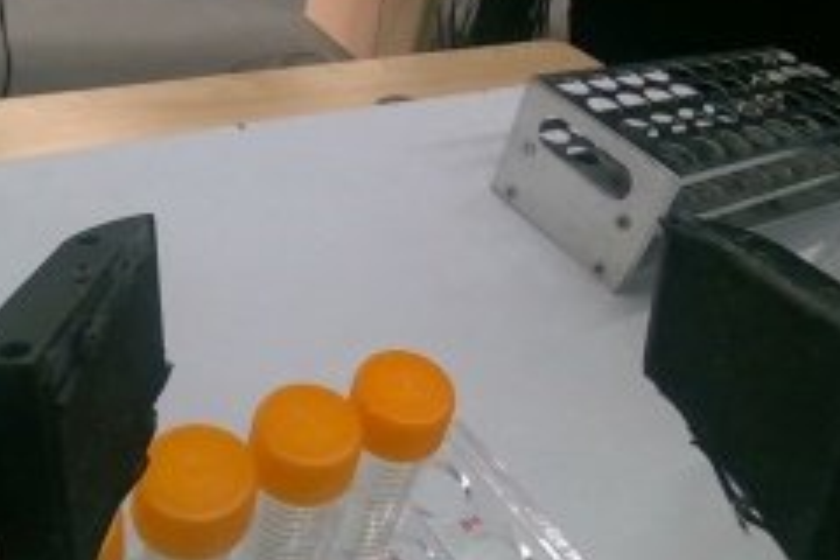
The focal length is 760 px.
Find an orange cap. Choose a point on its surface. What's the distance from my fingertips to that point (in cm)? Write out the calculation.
Where the fingertips would meet: pixel (395, 269), depth ≈ 11.2 cm
Orange cap: pixel (197, 488), depth ≈ 12.5 cm
Forward = object depth − fingertip depth = 12.5 − 11.2 = 1.3 cm
Right of the fingertips ≈ -3.1 cm
Down from the fingertips ≈ 3.6 cm
Total distance = √(forward² + right² + down²) = √(1.3² + (-3.1)² + 3.6²) = 4.9 cm
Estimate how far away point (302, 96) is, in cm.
55.0
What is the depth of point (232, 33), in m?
2.236
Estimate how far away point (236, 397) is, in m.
0.299
